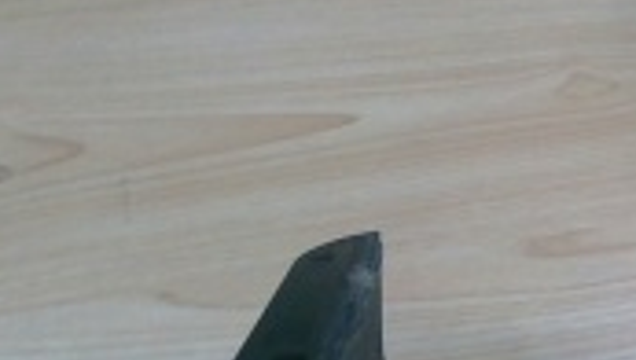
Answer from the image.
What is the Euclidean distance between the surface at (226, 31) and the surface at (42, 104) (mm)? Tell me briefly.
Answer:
I get 56 mm.
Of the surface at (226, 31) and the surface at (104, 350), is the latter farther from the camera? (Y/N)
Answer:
N
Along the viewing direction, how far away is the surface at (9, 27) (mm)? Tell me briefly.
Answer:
I'd say 256 mm.
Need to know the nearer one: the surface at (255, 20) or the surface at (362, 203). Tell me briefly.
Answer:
The surface at (362, 203), I think.
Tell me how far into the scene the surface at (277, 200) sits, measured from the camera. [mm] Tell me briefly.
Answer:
The depth is 213 mm.
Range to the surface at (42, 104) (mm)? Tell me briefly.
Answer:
That's 235 mm.
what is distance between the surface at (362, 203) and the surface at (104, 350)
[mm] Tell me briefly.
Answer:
Straight line: 71 mm.
